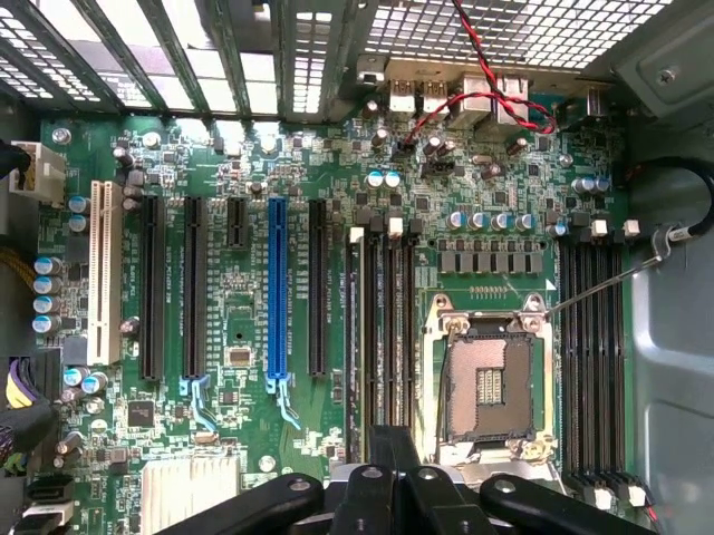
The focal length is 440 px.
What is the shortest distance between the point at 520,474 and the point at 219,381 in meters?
0.17

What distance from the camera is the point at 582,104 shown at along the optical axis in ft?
0.77

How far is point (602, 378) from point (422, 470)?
0.641 feet

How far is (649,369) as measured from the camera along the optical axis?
0.817 ft

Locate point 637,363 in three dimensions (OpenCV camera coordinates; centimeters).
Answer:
(16.5, 5.4, 25.5)

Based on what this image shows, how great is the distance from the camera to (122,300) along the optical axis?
8.51 inches

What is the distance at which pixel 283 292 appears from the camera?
220 millimetres

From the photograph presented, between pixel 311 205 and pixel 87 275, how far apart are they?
0.12 meters

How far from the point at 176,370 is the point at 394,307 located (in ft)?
0.38

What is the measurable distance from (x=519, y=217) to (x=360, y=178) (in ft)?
0.30

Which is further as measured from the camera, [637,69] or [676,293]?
[676,293]

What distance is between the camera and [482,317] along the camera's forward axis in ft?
0.79

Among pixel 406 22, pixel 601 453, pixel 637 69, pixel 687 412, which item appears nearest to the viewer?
pixel 406 22

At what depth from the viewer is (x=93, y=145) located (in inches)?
8.53

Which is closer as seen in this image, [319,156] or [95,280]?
[95,280]

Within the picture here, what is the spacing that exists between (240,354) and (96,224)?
0.09 meters

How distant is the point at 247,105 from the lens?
21.3 cm

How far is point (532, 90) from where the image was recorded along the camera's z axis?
0.763ft

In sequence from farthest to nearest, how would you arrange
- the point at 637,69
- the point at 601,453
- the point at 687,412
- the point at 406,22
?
the point at 601,453 → the point at 687,412 → the point at 637,69 → the point at 406,22

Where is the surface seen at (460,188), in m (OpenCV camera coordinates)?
(0.058, -0.047, 0.245)

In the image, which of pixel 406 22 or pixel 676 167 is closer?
pixel 406 22

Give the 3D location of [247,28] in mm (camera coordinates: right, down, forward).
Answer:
(-38, -86, 152)

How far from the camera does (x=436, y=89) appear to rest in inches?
8.97
